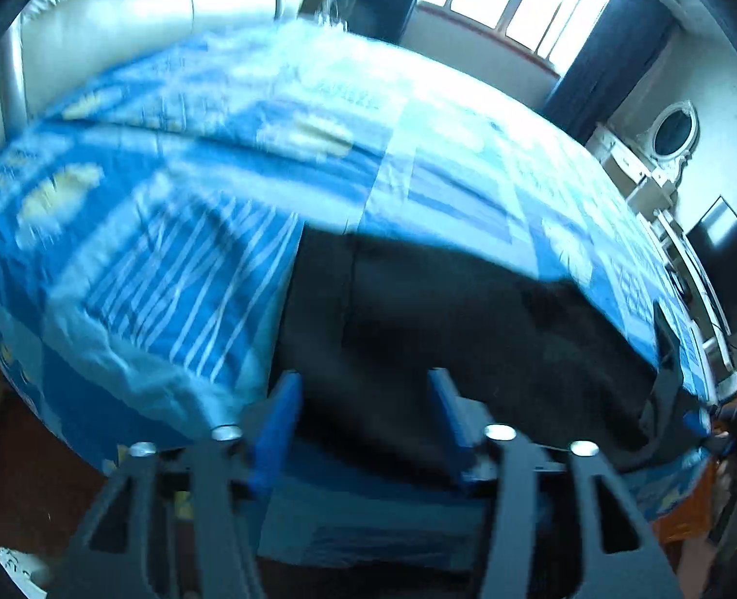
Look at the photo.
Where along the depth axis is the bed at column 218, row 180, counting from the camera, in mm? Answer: 254mm
